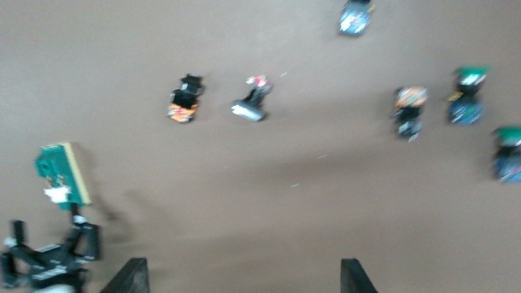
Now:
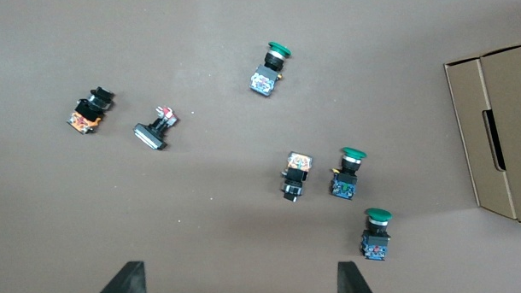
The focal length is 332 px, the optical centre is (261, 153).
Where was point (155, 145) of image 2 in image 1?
[256, 117]
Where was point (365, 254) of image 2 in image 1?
[502, 177]
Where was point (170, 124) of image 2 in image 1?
[265, 92]
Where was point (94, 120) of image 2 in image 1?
[190, 108]
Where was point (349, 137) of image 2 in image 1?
[462, 55]
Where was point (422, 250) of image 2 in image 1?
out of view
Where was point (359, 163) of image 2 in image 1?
[479, 83]
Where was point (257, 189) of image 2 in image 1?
[368, 136]
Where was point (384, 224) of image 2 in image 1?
[519, 143]
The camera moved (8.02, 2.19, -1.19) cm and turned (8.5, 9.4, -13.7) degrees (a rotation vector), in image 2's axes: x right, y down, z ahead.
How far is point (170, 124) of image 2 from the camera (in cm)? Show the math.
Match in image 1: (265, 92)
Lens distortion: small
Without the rotation = (265, 92) rotated by (-8.5, -9.4, 13.7) degrees = (219, 137)
Shift in x = 219 - 170 = 49 px
Pixels from centre = 219 - 261 = -42 px
Depth = (focal length × move right - pixels from centre × move ahead) / shift = (332 × 8.02 - (-42) × (-1.19)) / 49 = (2662.64 - 49.98) / 49 = 2612.66 / 49 = 53.3 cm
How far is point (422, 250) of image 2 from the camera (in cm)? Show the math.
Match in image 1: out of view, so can't triangulate
Depth ≈ 54.9 cm
